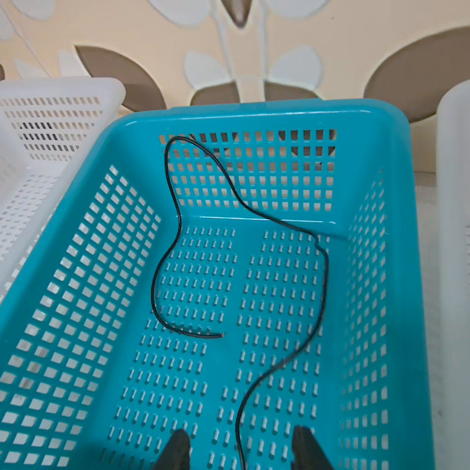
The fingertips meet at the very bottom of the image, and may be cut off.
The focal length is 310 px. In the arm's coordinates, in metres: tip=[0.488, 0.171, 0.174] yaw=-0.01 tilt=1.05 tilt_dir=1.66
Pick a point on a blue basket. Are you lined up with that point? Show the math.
Blue basket: pixel (79, 385)
Spot straight below the gripper: (274, 467)
Error right in the picture ≈ -0.154 m
Error up in the picture ≈ 0.054 m
Picture right, in the arm's axes = (cos(yaw), sin(yaw)) = (cos(-0.01), sin(-0.01)) = (1.000, -0.010)
Picture up, in the arm's axes = (-sin(yaw), cos(yaw)) = (0.010, 1.000)
Move = error right × picture right + error up × picture up = -0.154 × (1.000, -0.010) + 0.054 × (0.010, 1.000) = (-0.153, 0.056) m
Goal = tip + move = (0.488, 0.171) + (-0.153, 0.056) = (0.335, 0.227) m
Distance to move = √((-0.153)² + 0.056²) = 0.163 m
Lined up (within 0.02 m)? 0.163 ≥ 0.02, so no
